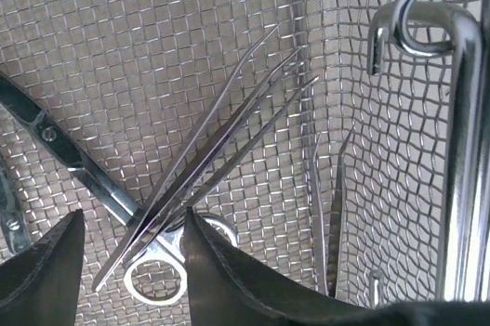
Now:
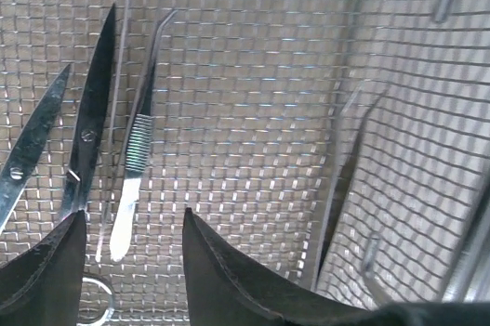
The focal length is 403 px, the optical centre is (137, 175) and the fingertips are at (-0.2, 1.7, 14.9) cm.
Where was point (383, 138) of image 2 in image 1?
[361, 171]
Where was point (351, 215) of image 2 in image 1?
[352, 245]
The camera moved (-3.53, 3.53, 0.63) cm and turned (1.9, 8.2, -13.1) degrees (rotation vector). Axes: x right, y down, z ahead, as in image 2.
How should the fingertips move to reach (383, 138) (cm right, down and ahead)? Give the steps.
Same point in image 1: (361, 171)
Lens distortion: small
With the camera's turn undone = (361, 171) rotated by (-1.9, -8.2, 13.1) degrees = (285, 226)
Disparity in x = 285 − 383 = -98 px
Pixels from centre = 285 − 137 = 148 px
Depth = (focal length × move right − pixels from centre × move ahead) ÷ disparity = (403 × (-3.53) − 148 × 0.63) ÷ (-98) = (-1422.59 − 93.24) ÷ (-98) = -1515.83 ÷ (-98) = 15.5 cm
Right of the camera = (x − centre x) × depth ÷ focal length = (383 − 137) × 15.5 ÷ 403 = 9.5 cm
Down from the camera = (y − centre y) × depth ÷ focal length = (138 − 175) × 15.5 ÷ 403 = -1.4 cm
From the fingertips = (right, down, depth) − fingertips = (9.5, -1.4, 15.5) − (-0.2, 1.7, 14.9) = (9.7, -3.1, 0.6) cm
If I closed now, would that point be between the fingertips? no
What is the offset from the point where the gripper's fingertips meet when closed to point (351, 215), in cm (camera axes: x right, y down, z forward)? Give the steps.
Same point in image 1: (352, 245)
Lens distortion: small
With the camera's turn undone = (352, 245) rotated by (-1.9, -8.2, 13.1) degrees = (263, 292)
Disparity in x = 263 − 351 = -88 px
Pixels from centre = 263 − 137 = 126 px
Depth = (focal length × move right − pixels from centre × move ahead) ÷ disparity = (403 × (-3.53) − 126 × 0.63) ÷ (-88) = (-1422.59 − 79.38) ÷ (-88) = -1501.97 ÷ (-88) = 17.1 cm
Right of the camera ≈ 9.3 cm
Down from the camera ≈ 1.7 cm
From the fingertips = (right, down, depth) − fingertips = (9.3, 1.7, 17.1) − (-0.2, 1.7, 14.9) = (9.5, 0.0, 2.2) cm
If I closed now, would that point be between the fingertips? no
